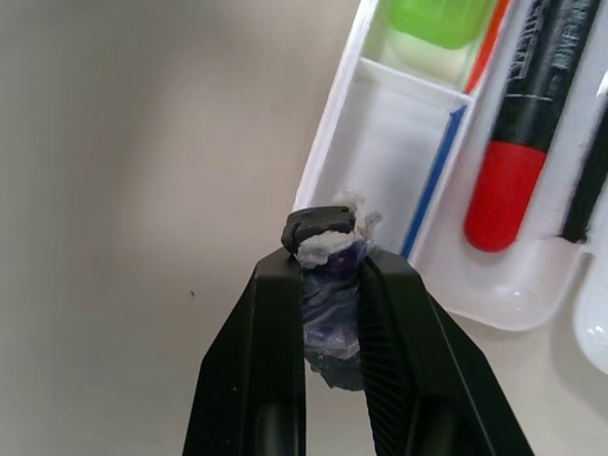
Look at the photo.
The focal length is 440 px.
[INFO] line length pixel (x=282, y=80) to the small grey-purple stub at (x=326, y=253): 8.5 cm
[INFO] farther one between the small grey-purple stub at (x=326, y=253) and pixel (x=519, y=320): pixel (x=519, y=320)
[INFO] pixel (x=254, y=77) depth: 15.0 cm
[INFO] pixel (x=437, y=8) compared to pixel (x=282, y=80), nearer: pixel (x=437, y=8)
[INFO] range to pixel (x=606, y=276): 15.4 cm
[INFO] depth to pixel (x=418, y=194): 15.6 cm
[INFO] depth of pixel (x=564, y=36): 12.9 cm
